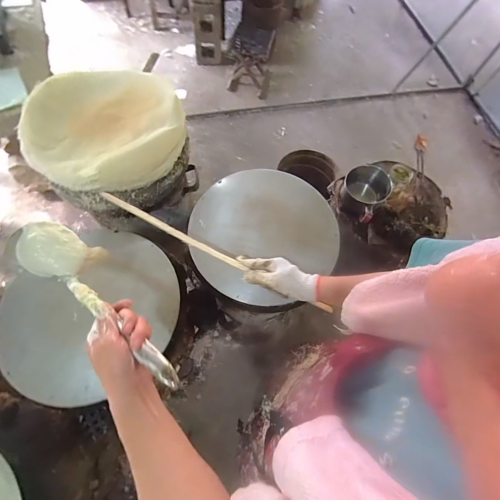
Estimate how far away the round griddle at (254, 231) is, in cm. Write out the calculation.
Edge pixels: (187, 234), (340, 234)
Physical size: about 39.9 cm
Size in the image = 340 - 187 = 153 px
Focal length: about 280 px
Depth = focal length * physical size / size in the image = 280 * 39.9 / 153 = 73.0 cm
